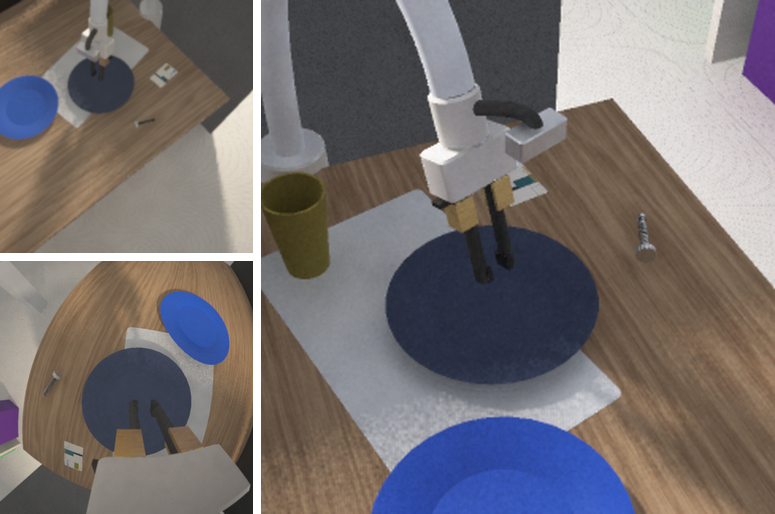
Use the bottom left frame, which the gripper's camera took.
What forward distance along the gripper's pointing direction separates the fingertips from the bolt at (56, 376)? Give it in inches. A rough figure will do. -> 2 inches
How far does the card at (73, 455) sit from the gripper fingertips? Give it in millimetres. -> 230 millimetres
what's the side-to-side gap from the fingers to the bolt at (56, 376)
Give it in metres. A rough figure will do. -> left: 0.18 metres
